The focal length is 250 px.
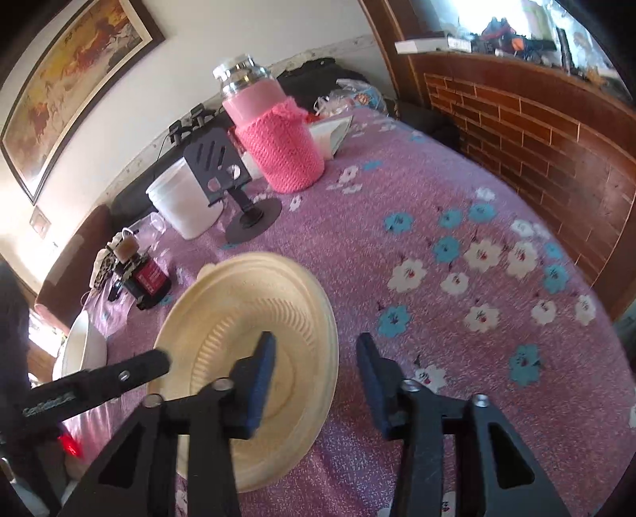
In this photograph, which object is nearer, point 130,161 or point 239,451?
point 239,451

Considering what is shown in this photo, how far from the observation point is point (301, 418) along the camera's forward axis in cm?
8.4

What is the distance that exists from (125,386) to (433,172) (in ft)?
1.002

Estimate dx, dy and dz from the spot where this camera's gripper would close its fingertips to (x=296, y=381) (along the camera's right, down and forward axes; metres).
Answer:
(-0.012, 0.031, 0.015)

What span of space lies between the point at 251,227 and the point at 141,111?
165.7 centimetres

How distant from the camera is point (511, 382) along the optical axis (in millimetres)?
90

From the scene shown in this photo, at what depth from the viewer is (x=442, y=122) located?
2.476 ft

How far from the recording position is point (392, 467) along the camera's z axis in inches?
3.65

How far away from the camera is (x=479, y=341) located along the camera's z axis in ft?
0.370

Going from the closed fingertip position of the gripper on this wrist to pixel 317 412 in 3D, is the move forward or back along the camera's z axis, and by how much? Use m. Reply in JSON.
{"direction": "back", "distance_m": 0.046}

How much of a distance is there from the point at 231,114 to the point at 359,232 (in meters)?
0.194

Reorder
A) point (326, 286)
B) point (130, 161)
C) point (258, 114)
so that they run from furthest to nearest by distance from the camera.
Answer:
point (130, 161), point (258, 114), point (326, 286)

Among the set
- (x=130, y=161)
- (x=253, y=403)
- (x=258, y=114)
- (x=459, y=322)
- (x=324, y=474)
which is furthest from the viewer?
(x=130, y=161)

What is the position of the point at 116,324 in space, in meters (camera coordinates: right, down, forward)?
(-0.336, 0.084, 0.307)

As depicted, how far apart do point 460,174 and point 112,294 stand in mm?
592

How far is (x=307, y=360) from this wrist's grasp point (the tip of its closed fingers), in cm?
2.7

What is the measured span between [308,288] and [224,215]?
0.903 ft

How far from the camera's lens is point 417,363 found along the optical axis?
0.124 metres

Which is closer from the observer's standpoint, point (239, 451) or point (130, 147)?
point (239, 451)

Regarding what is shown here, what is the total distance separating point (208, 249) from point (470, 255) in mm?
289

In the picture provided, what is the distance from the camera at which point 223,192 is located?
258 millimetres

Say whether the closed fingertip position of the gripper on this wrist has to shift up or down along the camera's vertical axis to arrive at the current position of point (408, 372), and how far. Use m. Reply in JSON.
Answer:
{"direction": "down", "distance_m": 0.019}

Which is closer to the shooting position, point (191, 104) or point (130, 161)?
point (191, 104)

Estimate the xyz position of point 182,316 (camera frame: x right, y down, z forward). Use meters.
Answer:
(-0.102, 0.033, 0.168)

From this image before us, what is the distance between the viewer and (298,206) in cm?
26.7

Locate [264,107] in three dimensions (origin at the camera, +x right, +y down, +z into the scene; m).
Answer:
(-0.053, -0.176, 0.211)

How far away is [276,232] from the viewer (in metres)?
0.254
